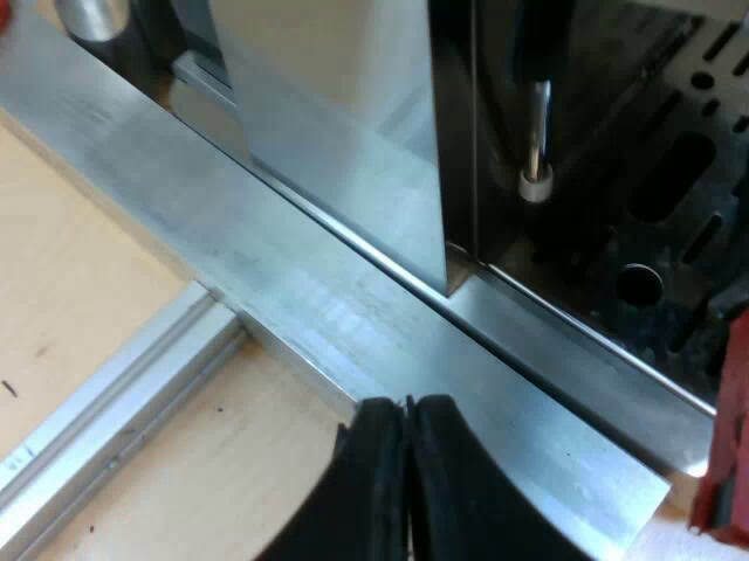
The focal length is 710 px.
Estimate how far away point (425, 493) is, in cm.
9.2
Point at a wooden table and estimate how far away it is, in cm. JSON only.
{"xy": [81, 269], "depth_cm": 36.5}
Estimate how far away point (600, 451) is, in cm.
26.5
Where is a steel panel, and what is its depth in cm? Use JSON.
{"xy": [352, 127], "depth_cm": 24.5}
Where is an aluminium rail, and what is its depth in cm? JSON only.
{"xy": [117, 404], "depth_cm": 30.7}
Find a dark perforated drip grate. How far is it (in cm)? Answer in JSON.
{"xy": [667, 210], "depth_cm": 30.3}
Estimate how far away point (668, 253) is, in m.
0.293
